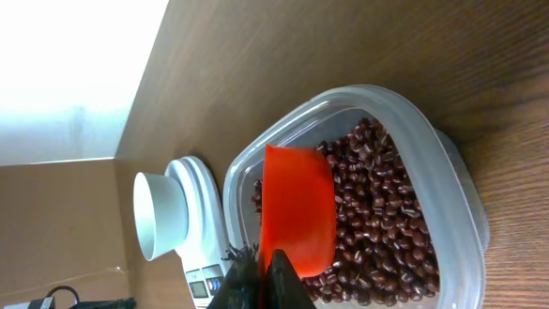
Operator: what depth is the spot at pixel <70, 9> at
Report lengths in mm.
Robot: 504 millimetres
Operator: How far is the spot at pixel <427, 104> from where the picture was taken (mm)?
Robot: 177 millimetres
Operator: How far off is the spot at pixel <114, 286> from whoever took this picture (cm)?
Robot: 103.9 centimetres
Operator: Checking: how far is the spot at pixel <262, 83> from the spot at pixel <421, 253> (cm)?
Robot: 22.3 centimetres
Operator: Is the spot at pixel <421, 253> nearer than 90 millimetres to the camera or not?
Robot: no
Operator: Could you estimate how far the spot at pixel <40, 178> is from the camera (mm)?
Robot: 1019 millimetres
